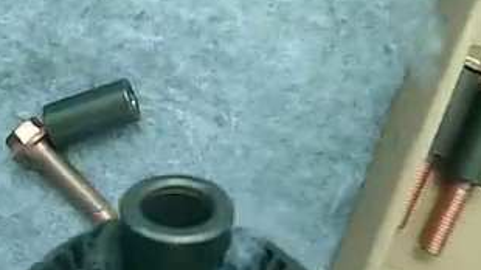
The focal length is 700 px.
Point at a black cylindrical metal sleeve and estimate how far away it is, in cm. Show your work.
Position in the image: (107, 106)
Edges: (46, 129), (135, 96)
Size in the image = √((135 − 46)² + (129 − 96)²) = 95 px
Physical size ≈ 3.6 cm
Depth = focal length × physical size ÷ size in the image = 700 × 3.6 ÷ 95 = 26.5 cm
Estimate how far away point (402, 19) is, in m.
0.276
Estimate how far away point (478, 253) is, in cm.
27.7
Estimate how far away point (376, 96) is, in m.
0.278
